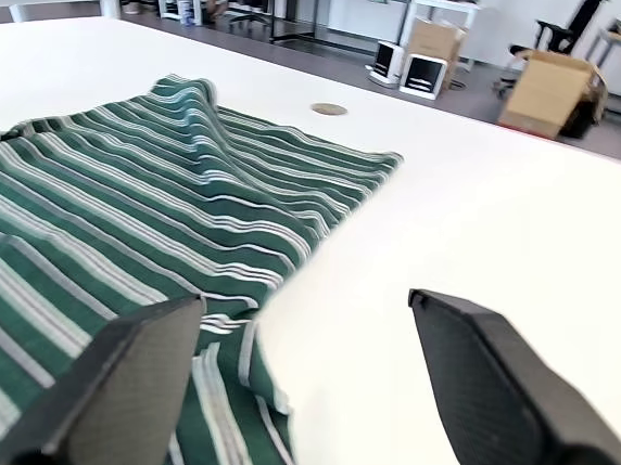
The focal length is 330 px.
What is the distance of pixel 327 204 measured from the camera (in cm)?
27.4

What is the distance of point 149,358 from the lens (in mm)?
68

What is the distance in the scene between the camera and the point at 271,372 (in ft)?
0.510

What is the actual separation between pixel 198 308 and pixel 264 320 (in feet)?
0.300

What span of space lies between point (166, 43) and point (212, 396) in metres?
0.648

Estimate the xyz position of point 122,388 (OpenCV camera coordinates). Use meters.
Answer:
(-0.035, 0.029, 0.059)

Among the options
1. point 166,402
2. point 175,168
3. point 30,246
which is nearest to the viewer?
point 166,402

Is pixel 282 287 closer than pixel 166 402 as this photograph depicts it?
No

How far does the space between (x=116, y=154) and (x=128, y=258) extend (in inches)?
5.54

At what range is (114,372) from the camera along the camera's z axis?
58mm

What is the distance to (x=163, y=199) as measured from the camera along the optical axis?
0.804ft

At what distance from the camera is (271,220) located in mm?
228

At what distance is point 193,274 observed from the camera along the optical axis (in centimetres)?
18.9

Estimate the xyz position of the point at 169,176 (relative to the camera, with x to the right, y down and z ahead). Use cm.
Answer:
(-11.2, -4.5, 27.2)

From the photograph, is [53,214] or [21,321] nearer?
[21,321]

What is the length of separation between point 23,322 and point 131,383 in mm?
141

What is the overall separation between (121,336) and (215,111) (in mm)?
376

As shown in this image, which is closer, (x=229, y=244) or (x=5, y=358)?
(x=5, y=358)

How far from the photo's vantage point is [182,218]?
0.230 metres

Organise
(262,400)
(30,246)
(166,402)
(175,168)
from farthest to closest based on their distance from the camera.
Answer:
1. (175,168)
2. (30,246)
3. (262,400)
4. (166,402)

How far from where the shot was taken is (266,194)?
0.904 feet

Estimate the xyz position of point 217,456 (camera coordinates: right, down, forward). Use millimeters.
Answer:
(-35, 84, 118)

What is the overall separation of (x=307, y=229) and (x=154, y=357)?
6.53 inches
